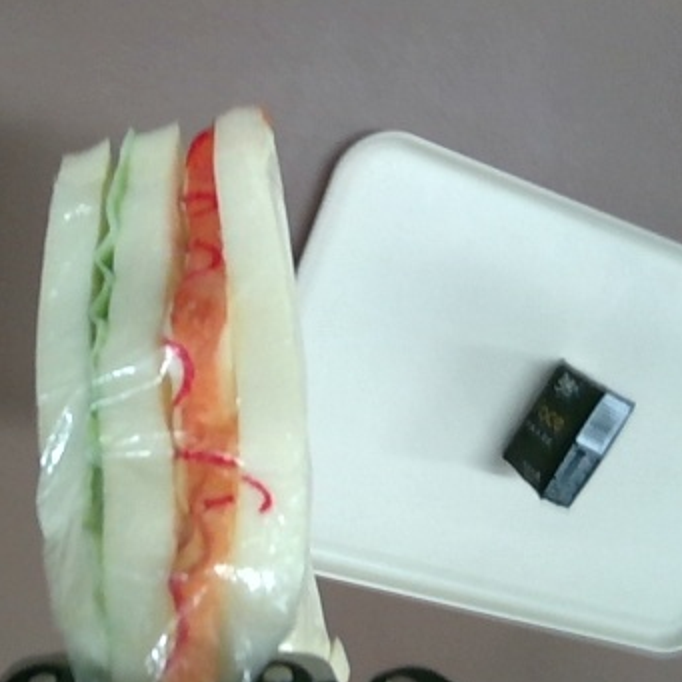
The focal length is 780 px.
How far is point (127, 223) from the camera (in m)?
0.137
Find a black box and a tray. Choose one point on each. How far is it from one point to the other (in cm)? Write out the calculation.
Black box: at (569, 435), depth ≈ 44.3 cm
Tray: at (445, 331), depth ≈ 46.1 cm
Offset in the image plane ≈ 9.0 cm
Depth offset = 46.1 - 44.3 = 1.8 cm
Total distance = √(offset in the image plane² + depth offset²) = √(9.0² + 1.8²) = 9.2 cm
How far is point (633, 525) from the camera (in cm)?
52.6
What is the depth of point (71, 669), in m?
0.113
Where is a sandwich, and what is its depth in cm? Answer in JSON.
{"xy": [175, 469], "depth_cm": 11.9}
